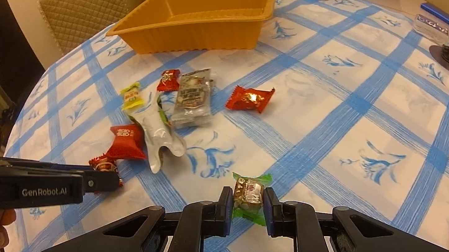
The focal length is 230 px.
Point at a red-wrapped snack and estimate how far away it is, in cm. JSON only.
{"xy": [244, 98], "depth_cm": 24.7}
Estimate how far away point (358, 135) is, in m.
0.223
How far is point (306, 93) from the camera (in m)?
0.266
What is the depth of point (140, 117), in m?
0.246
